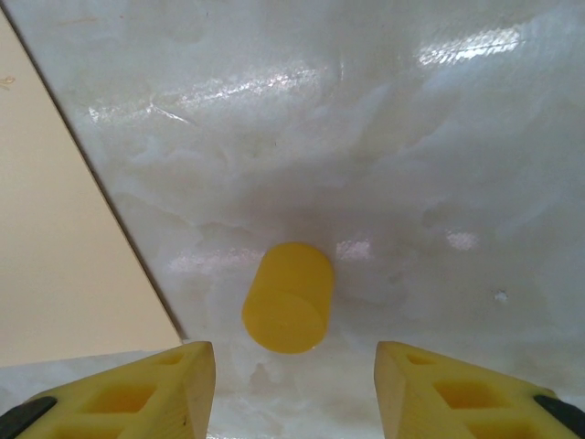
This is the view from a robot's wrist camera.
Give your best guess for how wide the yellow cap is. Measure in millimetres. No need to be exact. Digits only. 23
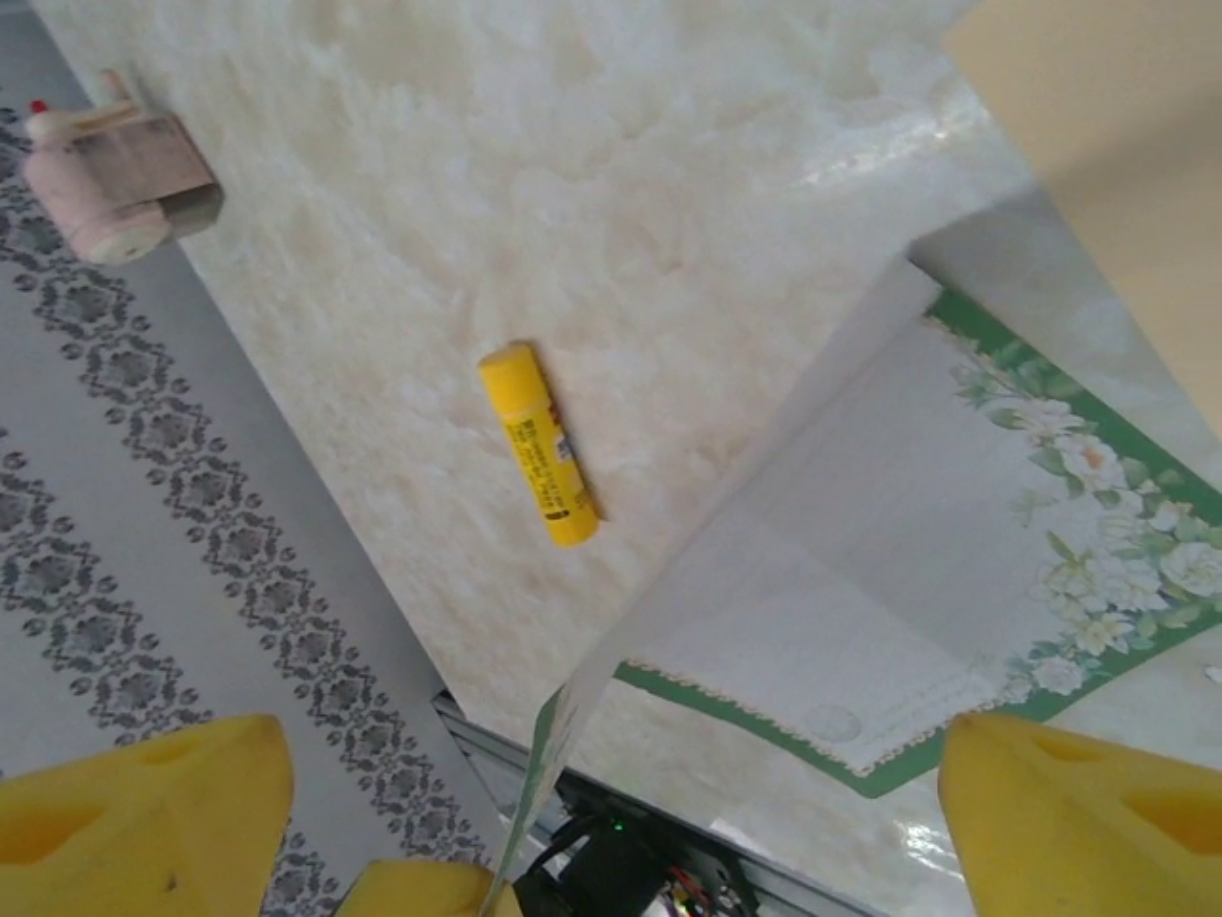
Give your best guess for how wide the yellow glue stick is. Measure in millimetres. No need to be exact. Digits only. 25
